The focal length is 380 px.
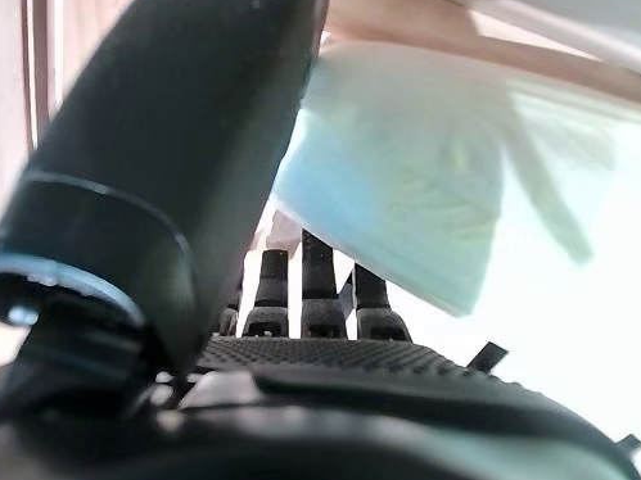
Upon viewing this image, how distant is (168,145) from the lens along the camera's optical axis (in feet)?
0.183

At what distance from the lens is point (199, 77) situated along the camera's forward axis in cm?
6.2

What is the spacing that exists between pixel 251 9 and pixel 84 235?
0.052 meters

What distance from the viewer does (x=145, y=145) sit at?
0.054 meters

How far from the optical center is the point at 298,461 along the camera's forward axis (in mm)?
45

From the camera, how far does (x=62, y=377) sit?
0.047 metres

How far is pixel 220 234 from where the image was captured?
2.33 inches

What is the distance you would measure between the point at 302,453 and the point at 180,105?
5.2 cm

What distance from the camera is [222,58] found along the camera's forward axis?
0.214ft

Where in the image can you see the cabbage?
(425, 200)

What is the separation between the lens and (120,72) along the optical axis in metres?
0.058

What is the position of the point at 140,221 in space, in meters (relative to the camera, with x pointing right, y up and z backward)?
(-0.025, 0.003, -0.051)

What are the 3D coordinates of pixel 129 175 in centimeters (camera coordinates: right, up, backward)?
(-2.7, 0.9, -5.2)

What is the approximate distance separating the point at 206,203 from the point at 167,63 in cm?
2.5
